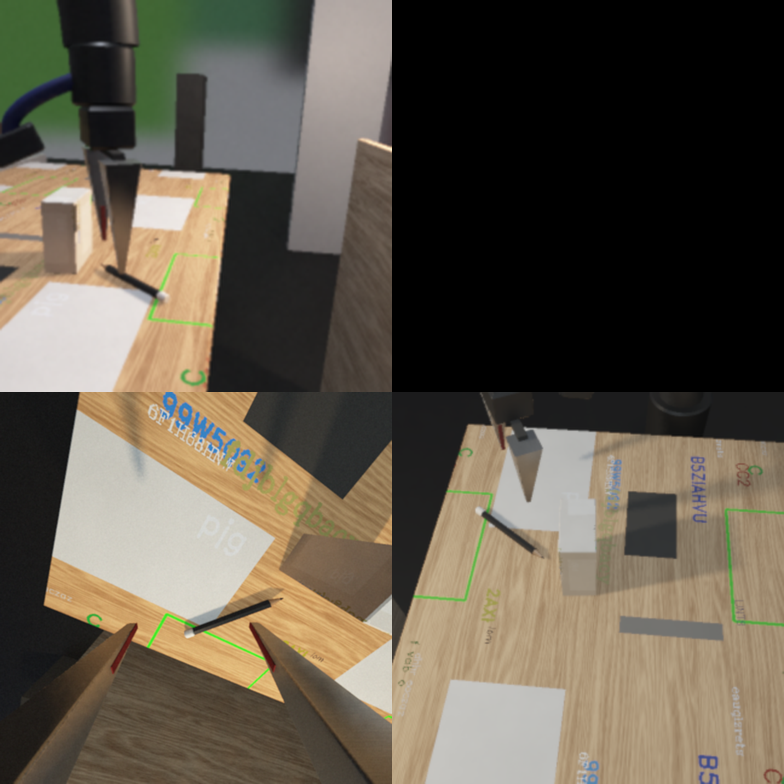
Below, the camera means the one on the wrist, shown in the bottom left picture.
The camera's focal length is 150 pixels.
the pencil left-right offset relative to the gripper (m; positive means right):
0.041
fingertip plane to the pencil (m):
0.047
